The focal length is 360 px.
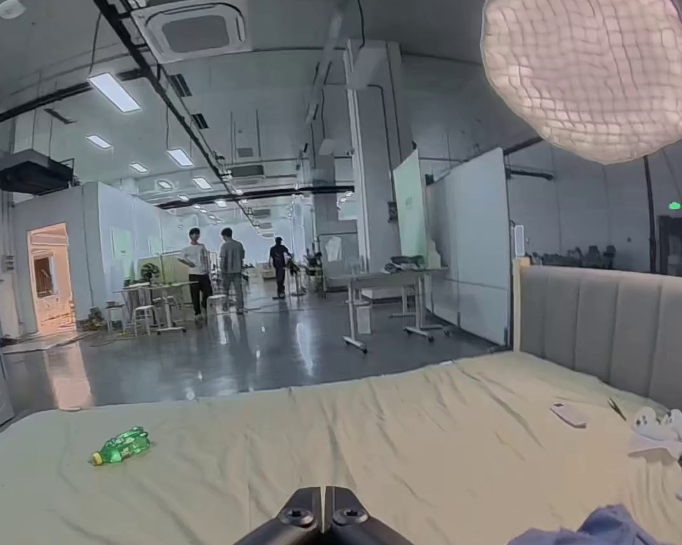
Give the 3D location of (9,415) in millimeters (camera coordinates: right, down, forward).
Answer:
(-2486, 954, 1791)

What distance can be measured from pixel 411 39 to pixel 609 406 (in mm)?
7313

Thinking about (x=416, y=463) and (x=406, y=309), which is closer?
(x=416, y=463)

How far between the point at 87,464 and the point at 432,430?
0.860 m

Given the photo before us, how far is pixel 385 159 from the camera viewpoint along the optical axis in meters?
6.476

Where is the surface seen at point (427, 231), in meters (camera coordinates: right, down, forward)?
(1.008, -0.497, 4.167)

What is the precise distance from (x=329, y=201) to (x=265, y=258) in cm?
186.7

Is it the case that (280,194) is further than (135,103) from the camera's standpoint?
Yes

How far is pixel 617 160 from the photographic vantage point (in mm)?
1124

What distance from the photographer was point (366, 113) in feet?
21.052

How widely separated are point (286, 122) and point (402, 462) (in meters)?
8.760

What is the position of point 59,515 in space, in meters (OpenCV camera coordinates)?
(-0.546, 0.444, 0.441)

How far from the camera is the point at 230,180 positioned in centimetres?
782.5

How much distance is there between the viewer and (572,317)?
3.509 ft

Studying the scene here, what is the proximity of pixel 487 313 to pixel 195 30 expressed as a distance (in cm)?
388.8

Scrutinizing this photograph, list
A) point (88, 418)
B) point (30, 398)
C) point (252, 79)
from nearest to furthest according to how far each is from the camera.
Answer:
point (88, 418)
point (30, 398)
point (252, 79)

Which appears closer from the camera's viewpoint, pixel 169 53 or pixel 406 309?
pixel 169 53

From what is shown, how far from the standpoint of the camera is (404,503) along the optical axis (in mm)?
530

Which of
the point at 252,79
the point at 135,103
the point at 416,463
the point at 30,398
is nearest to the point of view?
the point at 416,463

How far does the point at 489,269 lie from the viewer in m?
3.196

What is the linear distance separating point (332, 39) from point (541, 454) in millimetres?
5780

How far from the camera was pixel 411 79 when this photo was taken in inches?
277.74

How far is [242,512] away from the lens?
0.515 m
